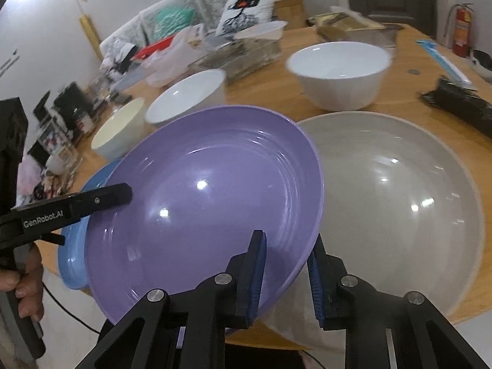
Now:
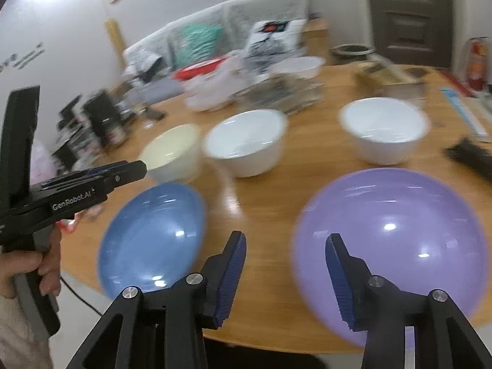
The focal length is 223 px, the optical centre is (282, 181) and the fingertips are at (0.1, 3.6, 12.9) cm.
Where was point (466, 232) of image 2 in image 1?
[456, 187]
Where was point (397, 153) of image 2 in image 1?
[355, 93]
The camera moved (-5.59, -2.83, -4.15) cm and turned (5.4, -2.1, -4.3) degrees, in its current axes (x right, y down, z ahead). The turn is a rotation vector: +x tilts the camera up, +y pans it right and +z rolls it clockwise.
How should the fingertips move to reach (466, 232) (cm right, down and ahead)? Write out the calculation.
Match in image 1: (456, 187)
Lens distortion: too large to triangulate
Estimated depth ≈ 17.3 cm
Right of the camera ≈ 19.7 cm
Down from the camera ≈ 5.4 cm
Offset = (right, down, depth) - fingertips = (19.7, 5.4, 17.3) - (0.1, 3.6, 12.9) = (19.6, 1.8, 4.4) cm
Would the fingertips close on that exact spot? no
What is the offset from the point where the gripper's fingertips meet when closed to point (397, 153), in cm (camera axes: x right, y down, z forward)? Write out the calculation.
Match in image 1: (355, 93)
Lens distortion: too large to triangulate
Estimated depth ≈ 24.8 cm
Right of the camera ≈ 14.1 cm
Down from the camera ≈ -3.5 cm
Offset = (right, down, depth) - fingertips = (14.1, -3.5, 24.8) - (0.1, 3.6, 12.9) = (14.0, -7.1, 11.9) cm
Would the fingertips close on that exact spot? no
